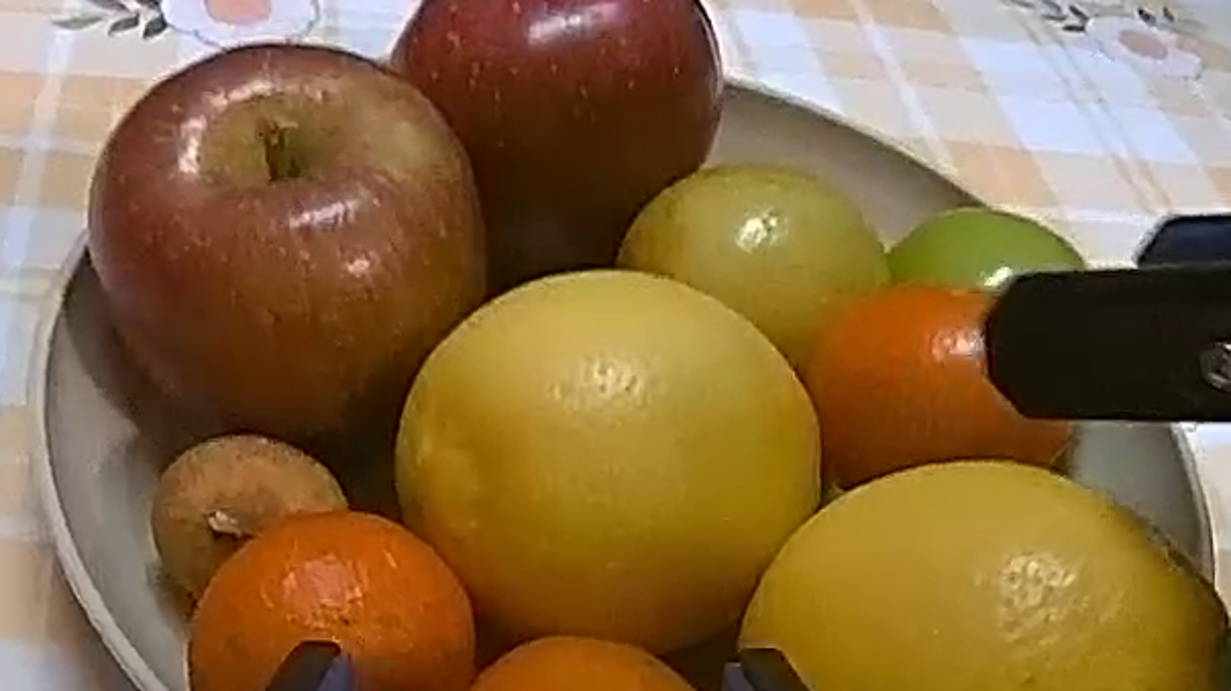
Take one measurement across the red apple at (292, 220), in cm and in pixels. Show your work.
Real size ≈ 5.9 cm
Edges: (164, 390), (399, 80)
Size in the image = √((399 - 164)² + (390 - 80)²) = 389 px
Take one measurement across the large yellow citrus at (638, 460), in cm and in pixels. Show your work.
Real size ≈ 5.8 cm
Edges: (397, 438), (817, 478)
Size in the image = √((817 - 397)² + (478 - 438)²) = 422 px
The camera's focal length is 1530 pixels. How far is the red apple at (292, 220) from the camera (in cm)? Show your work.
Depth = focal length · real size / size in the image = 1530 · 5.9 / 389 = 23.2 cm
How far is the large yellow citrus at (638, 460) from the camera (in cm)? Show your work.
Depth = focal length · real size / size in the image = 1530 · 5.8 / 422 = 21.0 cm
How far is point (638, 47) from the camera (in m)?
0.263
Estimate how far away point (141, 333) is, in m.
0.221
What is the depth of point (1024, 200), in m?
0.358
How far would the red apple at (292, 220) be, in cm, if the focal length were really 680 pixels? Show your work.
Depth = focal length · real size / size in the image = 680 · 5.9 / 389 = 10.3 cm
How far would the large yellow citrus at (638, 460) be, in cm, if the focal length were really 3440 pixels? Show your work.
Depth = focal length · real size / size in the image = 3440 · 5.8 / 422 = 47.3 cm
